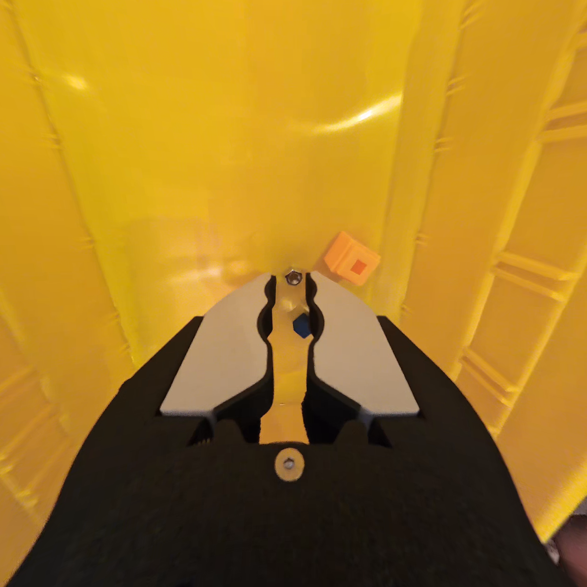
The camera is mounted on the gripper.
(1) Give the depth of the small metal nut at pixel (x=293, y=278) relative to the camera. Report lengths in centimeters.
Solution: 14.8cm
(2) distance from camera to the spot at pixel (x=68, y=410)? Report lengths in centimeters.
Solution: 12.3cm
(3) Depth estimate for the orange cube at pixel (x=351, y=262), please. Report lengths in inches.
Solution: 4.8in
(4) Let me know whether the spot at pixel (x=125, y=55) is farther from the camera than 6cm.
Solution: yes
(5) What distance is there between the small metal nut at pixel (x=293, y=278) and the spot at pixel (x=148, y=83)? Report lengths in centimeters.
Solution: 11.3cm
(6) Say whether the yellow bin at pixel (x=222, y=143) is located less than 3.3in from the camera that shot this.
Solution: no
